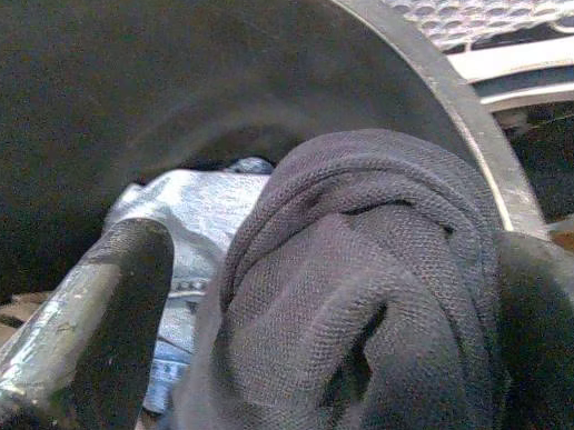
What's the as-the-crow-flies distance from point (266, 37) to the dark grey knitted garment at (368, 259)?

Best guess: 13.4 centimetres.

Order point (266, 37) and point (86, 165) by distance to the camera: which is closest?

Point (266, 37), it seems.

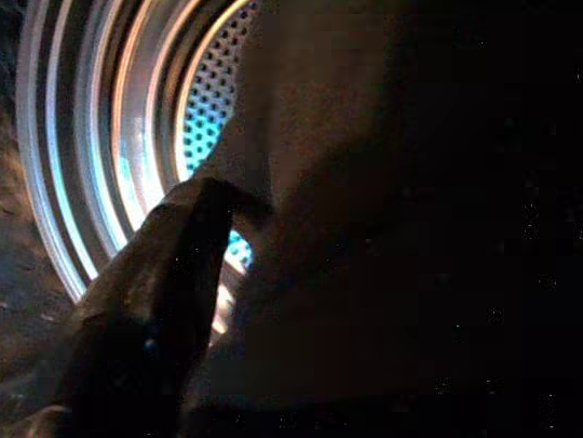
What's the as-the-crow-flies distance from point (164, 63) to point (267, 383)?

Best guess: 43.3 centimetres.

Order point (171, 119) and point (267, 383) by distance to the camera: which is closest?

Point (267, 383), it seems.

